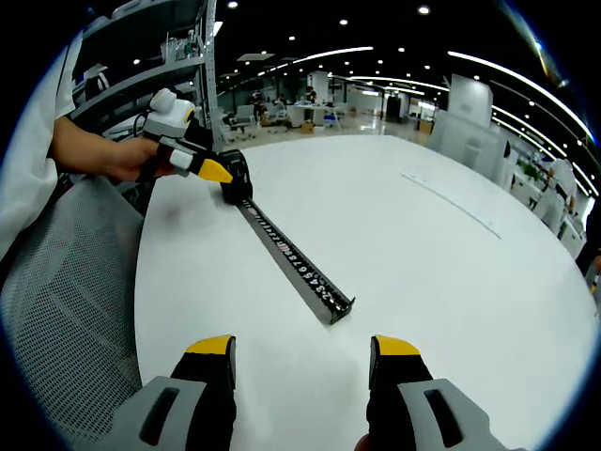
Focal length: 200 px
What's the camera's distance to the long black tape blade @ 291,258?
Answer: 21.2cm
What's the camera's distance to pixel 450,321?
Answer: 14.7cm
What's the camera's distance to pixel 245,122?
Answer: 436.6cm
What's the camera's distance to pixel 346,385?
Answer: 11.7cm
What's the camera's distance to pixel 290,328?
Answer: 15.6cm
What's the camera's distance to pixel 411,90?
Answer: 397.9cm
